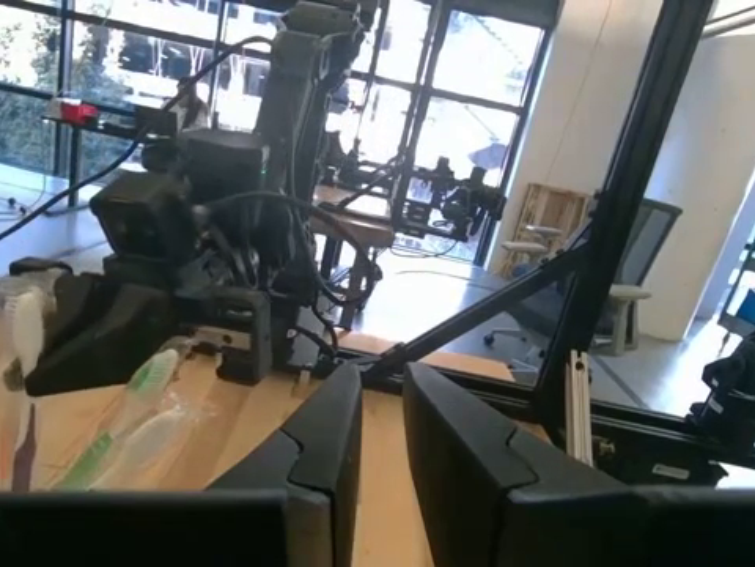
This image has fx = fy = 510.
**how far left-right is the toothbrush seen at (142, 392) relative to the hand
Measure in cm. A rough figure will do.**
left 11 cm

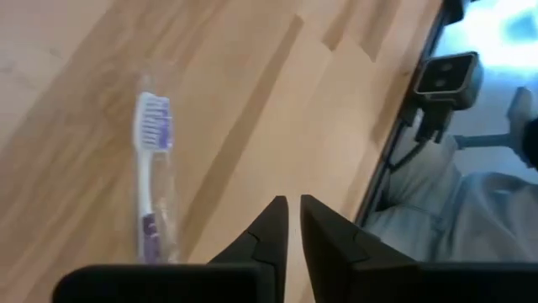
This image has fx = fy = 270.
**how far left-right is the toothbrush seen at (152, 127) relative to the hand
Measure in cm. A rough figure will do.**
left 7 cm

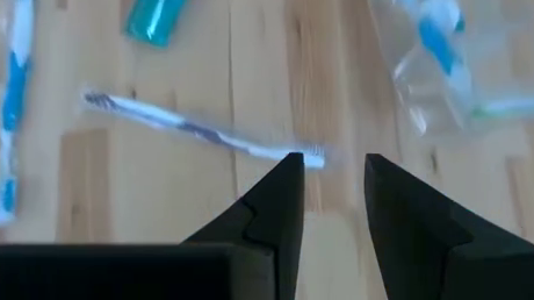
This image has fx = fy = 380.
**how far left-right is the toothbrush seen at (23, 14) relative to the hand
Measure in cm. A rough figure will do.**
left 23 cm

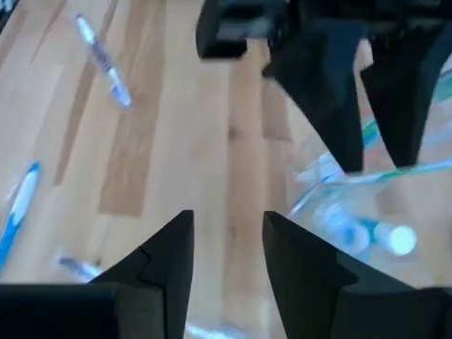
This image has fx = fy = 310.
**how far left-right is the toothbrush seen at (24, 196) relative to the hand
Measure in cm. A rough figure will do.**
left 19 cm

